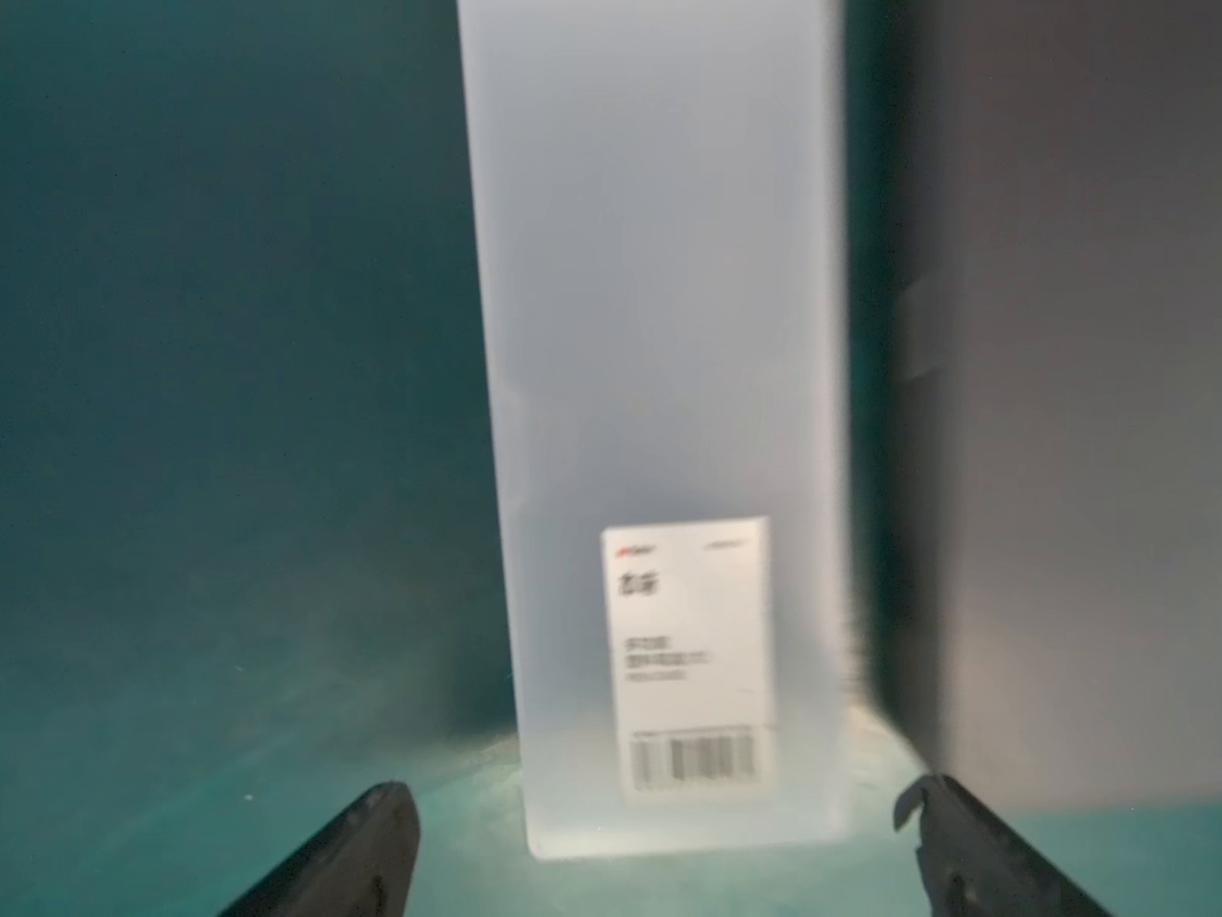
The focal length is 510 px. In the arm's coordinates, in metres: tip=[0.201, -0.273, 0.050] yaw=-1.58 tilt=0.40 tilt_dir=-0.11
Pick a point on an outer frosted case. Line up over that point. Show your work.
Outer frosted case: pixel (652, 119)
Where the gripper would land: (665, 732)
Offset right in the picture ≈ -0.001 m
Offset up in the picture ≈ 0.114 m
Picture right, in the arm's axes = (cos(yaw), sin(yaw)) = (cos(-1.58), sin(-1.58)) = (-0.009, -1.000)
Picture up, in the arm's axes = (-sin(yaw), cos(yaw)) = (1.000, -0.009)
Move = offset right × picture right + offset up × picture up = -0.001 × (-0.009, -1.000) + 0.114 × (1.000, -0.009) = (0.114, 0.000) m
Target = tip + move = (0.201, -0.273) + (0.114, 0.000) = (0.315, -0.273) m
Distance to move = √(0.114² + 0.000²) = 0.114 m
Lined up already (within 0.02 m)? 0.114 ≥ 0.02, so no
